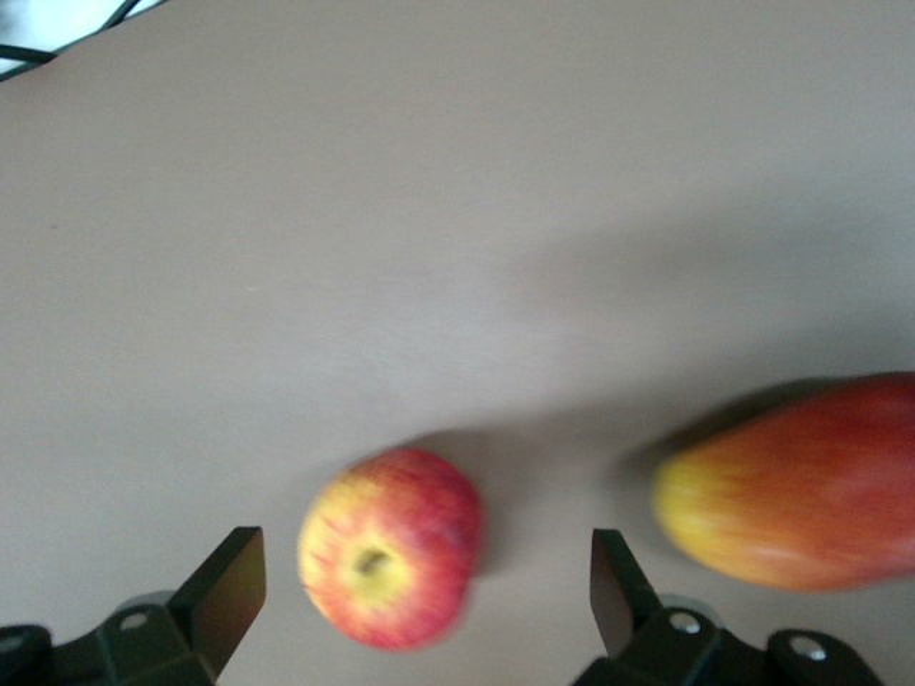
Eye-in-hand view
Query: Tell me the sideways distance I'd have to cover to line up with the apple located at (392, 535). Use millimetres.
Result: 15 mm left.
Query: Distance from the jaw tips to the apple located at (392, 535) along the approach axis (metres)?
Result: 0.033 m.
